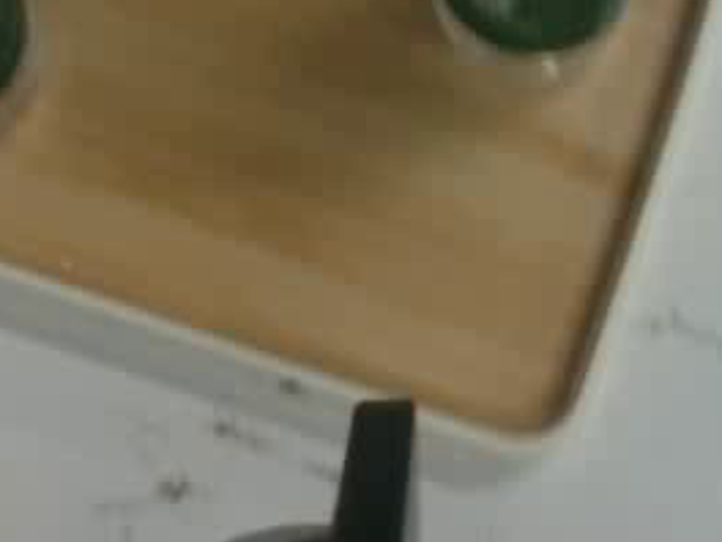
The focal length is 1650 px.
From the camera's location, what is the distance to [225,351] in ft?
1.630

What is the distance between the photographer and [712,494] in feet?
1.608

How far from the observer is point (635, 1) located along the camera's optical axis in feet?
1.704

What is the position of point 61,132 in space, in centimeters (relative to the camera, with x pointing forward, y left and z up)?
(51.8, 9.2, 4.3)

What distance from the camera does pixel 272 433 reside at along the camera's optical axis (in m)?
0.498

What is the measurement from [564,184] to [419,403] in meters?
0.081

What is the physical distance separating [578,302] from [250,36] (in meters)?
0.133

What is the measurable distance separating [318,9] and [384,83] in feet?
0.106

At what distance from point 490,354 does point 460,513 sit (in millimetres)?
47

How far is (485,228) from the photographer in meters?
0.507

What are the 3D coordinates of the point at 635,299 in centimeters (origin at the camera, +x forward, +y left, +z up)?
(50.2, -8.4, -0.9)

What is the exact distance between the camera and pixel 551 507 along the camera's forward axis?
49.1cm

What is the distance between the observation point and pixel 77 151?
1.694 ft

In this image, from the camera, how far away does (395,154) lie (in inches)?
20.17

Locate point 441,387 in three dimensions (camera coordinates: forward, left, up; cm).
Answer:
(49.9, -2.4, -3.5)

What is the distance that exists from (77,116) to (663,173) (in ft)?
0.595

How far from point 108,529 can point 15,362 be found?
57 millimetres

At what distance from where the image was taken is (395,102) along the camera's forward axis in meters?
0.516
